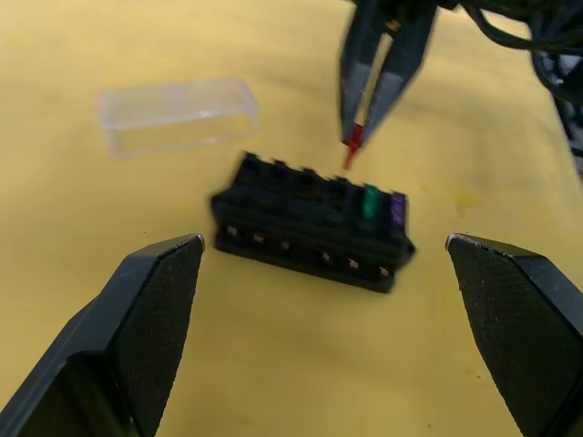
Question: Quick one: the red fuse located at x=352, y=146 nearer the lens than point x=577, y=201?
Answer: yes

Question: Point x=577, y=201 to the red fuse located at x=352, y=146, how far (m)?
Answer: 0.204 m

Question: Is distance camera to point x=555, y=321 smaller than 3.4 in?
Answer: yes

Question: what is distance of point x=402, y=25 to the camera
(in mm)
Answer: 158 mm

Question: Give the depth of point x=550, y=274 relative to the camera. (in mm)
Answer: 71 mm

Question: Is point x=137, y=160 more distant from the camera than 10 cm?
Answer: yes

